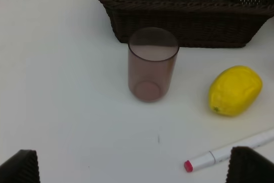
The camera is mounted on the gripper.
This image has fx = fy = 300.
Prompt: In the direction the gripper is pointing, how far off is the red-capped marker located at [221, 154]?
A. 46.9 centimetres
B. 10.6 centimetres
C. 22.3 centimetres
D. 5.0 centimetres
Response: C

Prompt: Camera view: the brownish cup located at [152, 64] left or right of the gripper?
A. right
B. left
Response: A

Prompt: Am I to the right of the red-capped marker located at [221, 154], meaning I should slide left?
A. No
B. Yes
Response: A

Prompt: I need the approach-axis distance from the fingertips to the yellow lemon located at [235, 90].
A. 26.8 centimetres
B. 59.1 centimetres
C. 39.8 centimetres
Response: A

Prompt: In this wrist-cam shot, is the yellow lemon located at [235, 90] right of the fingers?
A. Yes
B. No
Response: A

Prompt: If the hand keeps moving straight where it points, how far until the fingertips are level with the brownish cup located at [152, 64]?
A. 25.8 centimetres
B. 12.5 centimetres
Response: A

